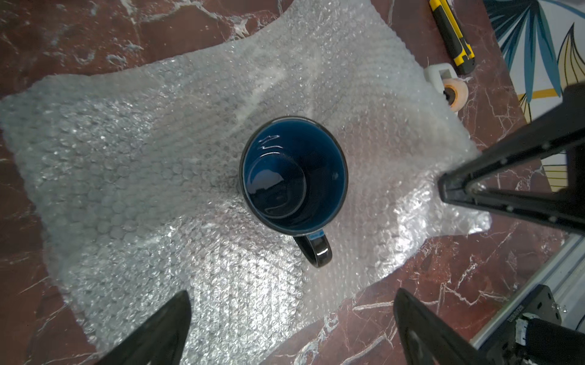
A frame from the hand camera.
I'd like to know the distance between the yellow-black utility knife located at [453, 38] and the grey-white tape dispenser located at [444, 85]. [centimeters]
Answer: 15.1 cm
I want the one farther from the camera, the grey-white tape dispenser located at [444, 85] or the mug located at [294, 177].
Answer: the grey-white tape dispenser
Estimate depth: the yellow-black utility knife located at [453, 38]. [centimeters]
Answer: 36.3 cm
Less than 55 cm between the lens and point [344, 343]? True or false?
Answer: true
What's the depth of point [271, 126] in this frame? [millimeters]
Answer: 159 mm
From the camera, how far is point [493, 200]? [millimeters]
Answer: 117 mm
